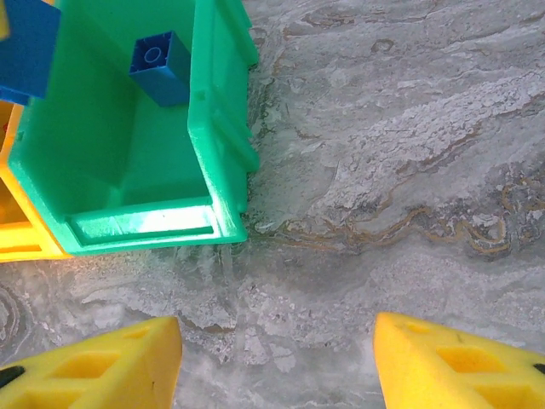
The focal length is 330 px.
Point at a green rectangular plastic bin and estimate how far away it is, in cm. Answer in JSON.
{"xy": [122, 172], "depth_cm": 25.0}
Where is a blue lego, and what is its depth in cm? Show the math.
Pixel: (162, 60)
Endpoints: (160, 34), (160, 106)
Apparent size = 106 - 34 = 72 px
True size ≈ 5.0 cm
Depth = focal length · true size / apparent size = 330 · 5.0 / 72 = 22.9 cm
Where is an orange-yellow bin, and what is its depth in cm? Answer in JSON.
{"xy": [27, 239], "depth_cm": 21.4}
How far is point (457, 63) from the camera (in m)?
0.203
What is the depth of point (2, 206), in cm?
28.0
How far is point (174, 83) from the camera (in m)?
0.234
